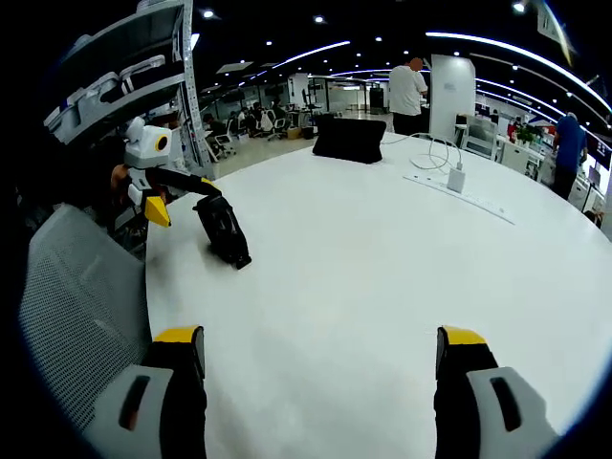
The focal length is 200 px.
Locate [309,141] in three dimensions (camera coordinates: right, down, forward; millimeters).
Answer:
(-108, -1977, 3943)

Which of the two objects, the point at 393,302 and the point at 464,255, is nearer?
the point at 393,302

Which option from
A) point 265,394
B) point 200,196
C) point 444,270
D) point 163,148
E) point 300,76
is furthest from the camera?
point 300,76

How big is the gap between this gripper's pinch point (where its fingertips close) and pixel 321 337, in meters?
0.062

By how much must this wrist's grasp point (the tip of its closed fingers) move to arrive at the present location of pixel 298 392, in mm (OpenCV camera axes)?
(-17, 71, 8)

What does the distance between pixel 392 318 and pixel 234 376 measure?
164 mm

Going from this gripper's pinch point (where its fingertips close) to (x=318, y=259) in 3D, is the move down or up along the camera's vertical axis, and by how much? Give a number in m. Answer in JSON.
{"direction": "up", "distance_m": 0.030}

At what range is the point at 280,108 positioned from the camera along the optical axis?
4295 millimetres

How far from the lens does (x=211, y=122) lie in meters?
3.837

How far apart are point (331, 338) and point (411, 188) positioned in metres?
0.366

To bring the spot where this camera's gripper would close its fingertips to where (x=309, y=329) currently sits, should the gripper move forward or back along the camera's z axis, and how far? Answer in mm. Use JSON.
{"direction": "forward", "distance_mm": 59}

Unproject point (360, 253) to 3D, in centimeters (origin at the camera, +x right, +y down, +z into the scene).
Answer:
(6.0, 2.5, 26.2)

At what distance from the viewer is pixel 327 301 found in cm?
20.9

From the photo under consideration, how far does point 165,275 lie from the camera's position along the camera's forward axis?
0.256 metres

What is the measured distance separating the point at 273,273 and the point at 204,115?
6.077 meters

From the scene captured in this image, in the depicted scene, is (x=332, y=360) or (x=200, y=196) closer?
(x=332, y=360)

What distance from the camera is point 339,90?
15.248ft

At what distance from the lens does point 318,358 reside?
0.159 meters

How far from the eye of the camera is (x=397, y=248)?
0.864 ft

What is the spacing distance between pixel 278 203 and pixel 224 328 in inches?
10.55

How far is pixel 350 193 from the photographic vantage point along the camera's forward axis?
0.404 meters

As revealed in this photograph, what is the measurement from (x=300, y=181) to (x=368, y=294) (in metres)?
0.346

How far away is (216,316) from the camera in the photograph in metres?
0.200

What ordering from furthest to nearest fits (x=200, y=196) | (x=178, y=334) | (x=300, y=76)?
(x=300, y=76) → (x=200, y=196) → (x=178, y=334)

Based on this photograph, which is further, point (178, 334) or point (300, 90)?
point (300, 90)

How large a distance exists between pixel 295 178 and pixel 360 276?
1.123 feet

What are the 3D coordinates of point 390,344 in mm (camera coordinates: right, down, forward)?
(71, 102, 160)
